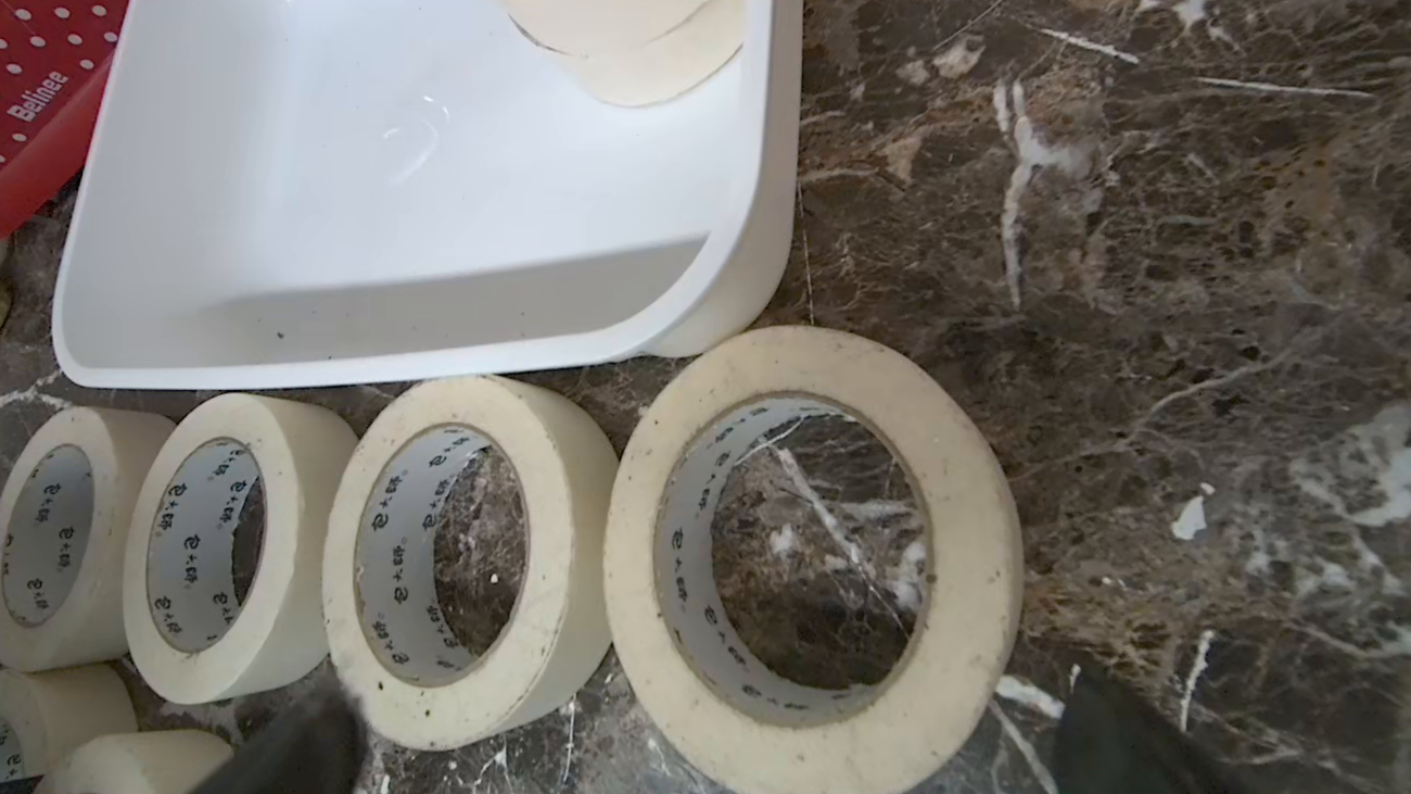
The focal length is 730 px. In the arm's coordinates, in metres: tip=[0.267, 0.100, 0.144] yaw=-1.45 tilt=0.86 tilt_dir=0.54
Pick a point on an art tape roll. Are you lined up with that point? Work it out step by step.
Art tape roll: at (815, 751)
Going straight down, the gripper lands at: (917, 629)
Offset right in the image: about -0.020 m
Offset up in the image: about -0.025 m
Image right, in the arm's axes = (cos(yaw), sin(yaw)) = (cos(-1.45), sin(-1.45)) = (0.121, -0.993)
Image up, in the arm's axes = (-sin(yaw), cos(yaw)) = (0.993, 0.121)
Move = offset right * image right + offset up * image up = -0.020 * (0.121, -0.993) + (-0.025) * (0.993, 0.121) = (-0.027, 0.017) m
Target = tip + move = (0.267, 0.100) + (-0.027, 0.017) = (0.240, 0.117) m
Distance to move = sqrt((-0.027)^2 + 0.017^2) = 0.032 m
Lined up (within 0.02 m)? 0.032 >= 0.02, so no
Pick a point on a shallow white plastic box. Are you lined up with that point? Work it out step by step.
Shallow white plastic box: at (366, 203)
Going straight down, the gripper lands at: (917, 629)
Offset right in the image: about -0.254 m
Offset up in the image: about 0.171 m
Image right, in the arm's axes = (cos(yaw), sin(yaw)) = (cos(-1.45), sin(-1.45)) = (0.121, -0.993)
Image up, in the arm's axes = (-sin(yaw), cos(yaw)) = (0.993, 0.121)
Move = offset right * image right + offset up * image up = -0.254 * (0.121, -0.993) + 0.171 * (0.993, 0.121) = (0.139, 0.273) m
Target = tip + move = (0.267, 0.100) + (0.139, 0.273) = (0.406, 0.373) m
Distance to move = sqrt(0.139^2 + 0.273^2) = 0.306 m
Lined up (within 0.02 m)? 0.306 >= 0.02, so no
